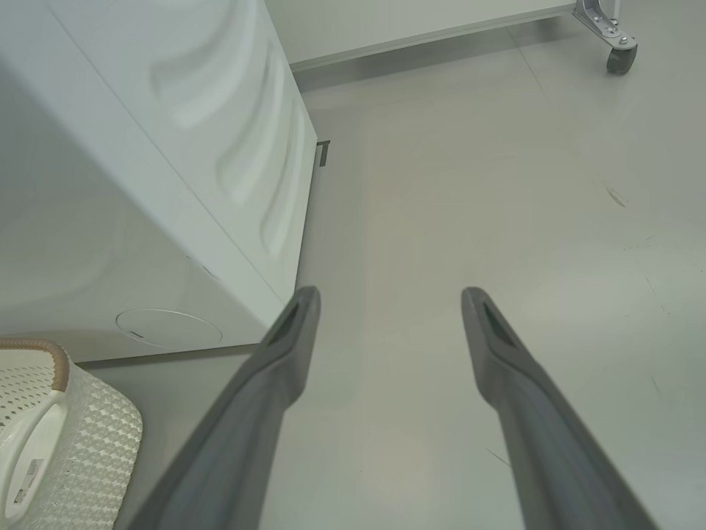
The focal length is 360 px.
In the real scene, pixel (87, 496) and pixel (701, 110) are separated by 103.7 centimetres, point to point.
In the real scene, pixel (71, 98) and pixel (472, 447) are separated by 43.8 centimetres, point to point.
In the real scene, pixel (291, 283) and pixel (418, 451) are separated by 28.8 centimetres, point to point.
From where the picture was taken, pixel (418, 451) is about 37.2 centimetres away.
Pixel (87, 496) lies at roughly 36.2 centimetres from the camera.
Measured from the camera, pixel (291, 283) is 53.4 centimetres away.
